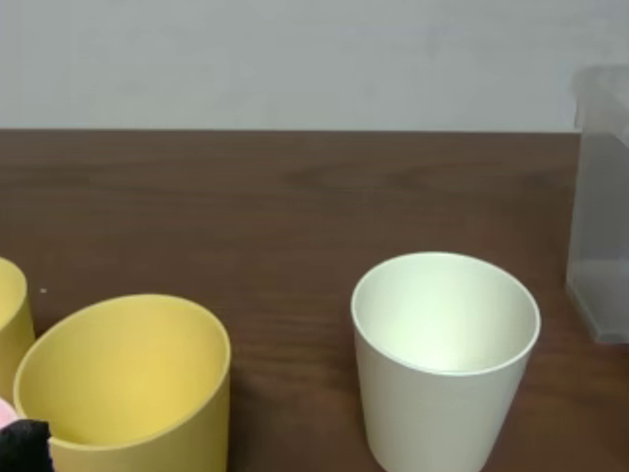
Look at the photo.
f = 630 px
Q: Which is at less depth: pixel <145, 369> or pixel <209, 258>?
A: pixel <145, 369>
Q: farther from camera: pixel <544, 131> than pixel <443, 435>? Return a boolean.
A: true
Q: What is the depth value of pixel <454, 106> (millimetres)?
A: 597 mm
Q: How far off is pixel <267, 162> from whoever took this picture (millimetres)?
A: 558 mm
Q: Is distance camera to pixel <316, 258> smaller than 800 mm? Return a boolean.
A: true
